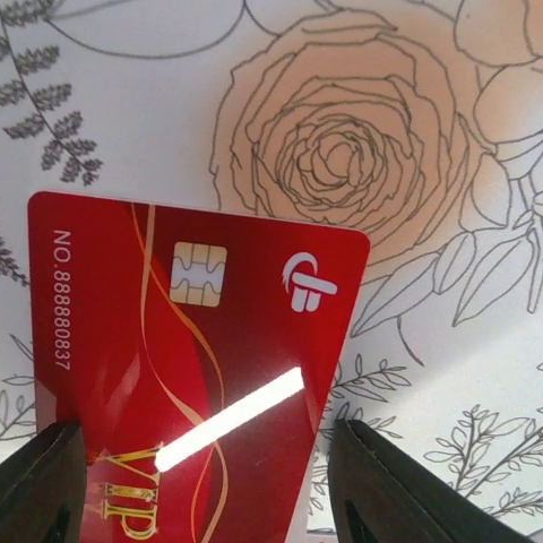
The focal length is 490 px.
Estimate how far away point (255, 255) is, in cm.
7.8
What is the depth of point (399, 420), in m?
0.093
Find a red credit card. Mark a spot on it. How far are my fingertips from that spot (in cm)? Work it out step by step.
Where the fingertips would meet: at (213, 448), depth ≈ 9.5 cm
Red credit card: at (192, 302), depth ≈ 8.2 cm
Forward = object depth − fingertip depth = 8.2 − 9.5 = -1.3 cm
Right of the fingertips ≈ -0.4 cm
Down from the fingertips ≈ -2.9 cm
Distance = √(forward² + right² + down²) = √((-1.3)² + (-0.4)² + (-2.9)²) = 3.2 cm
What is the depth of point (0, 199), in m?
0.075
